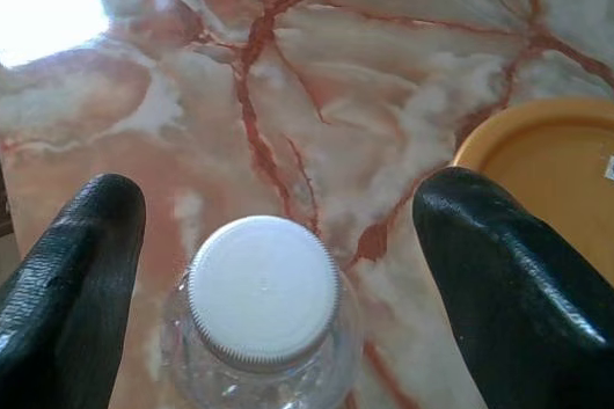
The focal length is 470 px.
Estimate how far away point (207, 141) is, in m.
0.257
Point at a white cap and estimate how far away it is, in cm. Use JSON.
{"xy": [263, 282], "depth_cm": 8.5}
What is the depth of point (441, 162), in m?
0.250
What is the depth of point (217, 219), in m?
0.234
